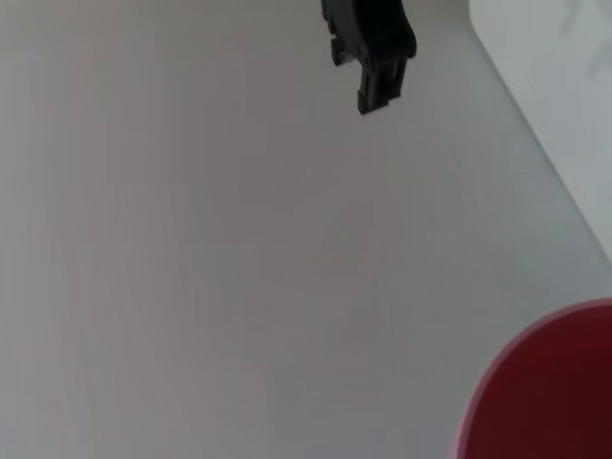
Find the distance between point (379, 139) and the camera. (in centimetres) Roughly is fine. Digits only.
61
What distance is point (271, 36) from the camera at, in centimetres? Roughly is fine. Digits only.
68
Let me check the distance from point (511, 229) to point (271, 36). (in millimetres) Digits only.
345
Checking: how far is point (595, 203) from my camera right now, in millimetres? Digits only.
519
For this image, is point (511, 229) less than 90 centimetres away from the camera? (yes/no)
Yes
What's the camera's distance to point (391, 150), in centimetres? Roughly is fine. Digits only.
61
